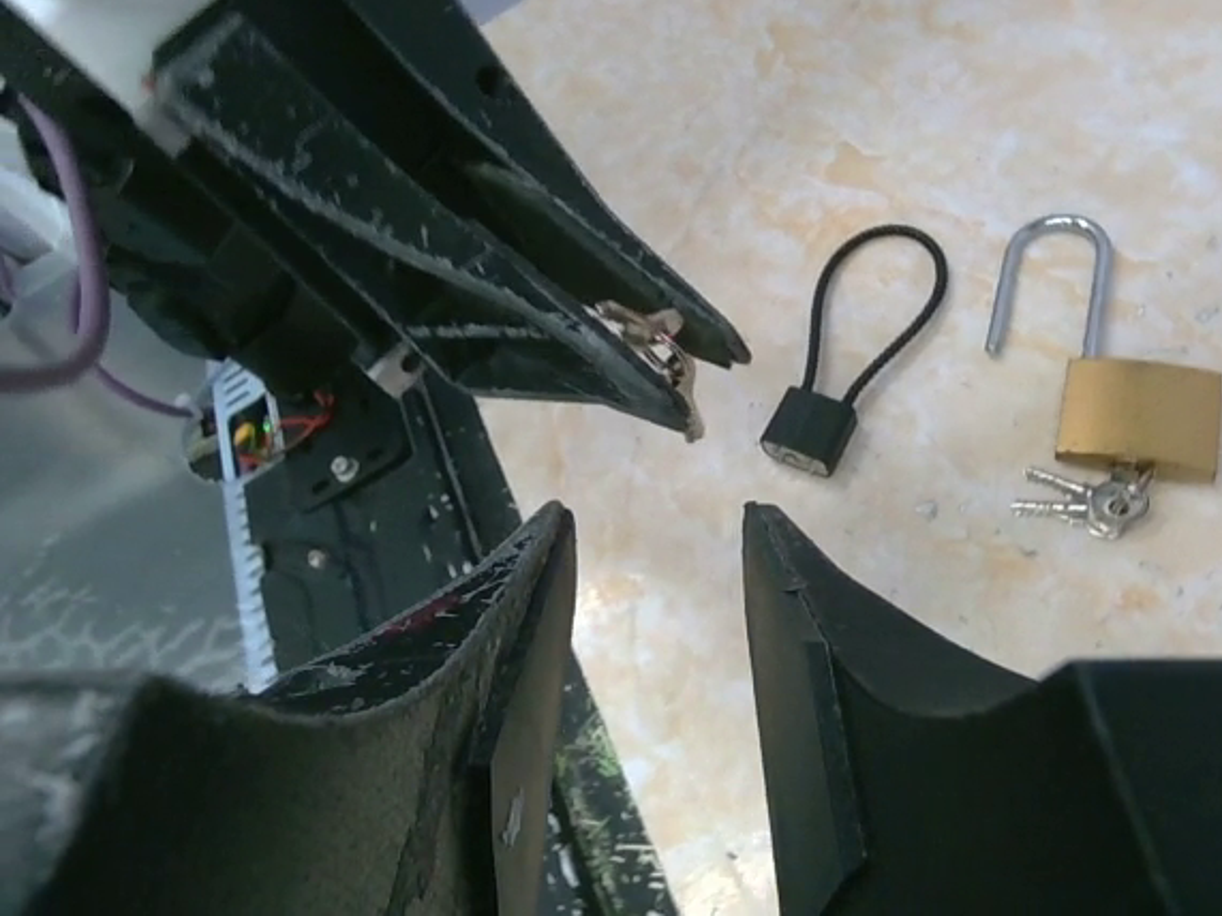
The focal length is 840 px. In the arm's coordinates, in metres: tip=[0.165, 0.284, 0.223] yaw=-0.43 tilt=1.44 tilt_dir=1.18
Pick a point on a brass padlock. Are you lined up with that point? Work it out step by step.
Brass padlock: at (1135, 414)
Going straight down, the gripper lands at: (832, 743)
Offset right in the image ≈ 0.132 m
Offset up in the image ≈ 0.110 m
Image right, in the arm's axes = (cos(yaw), sin(yaw)) = (cos(-0.43), sin(-0.43)) = (0.909, -0.417)
Image up, in the arm's axes = (-sin(yaw), cos(yaw)) = (0.417, 0.909)
Move = offset right × image right + offset up × image up = 0.132 × (0.909, -0.417) + 0.110 × (0.417, 0.909) = (0.166, 0.045) m
Target = tip + move = (0.165, 0.284) + (0.166, 0.045) = (0.331, 0.329) m
Distance to move = √(0.166² + 0.045²) = 0.172 m
Lined up (within 0.02 m)? 0.172 ≥ 0.02, so no
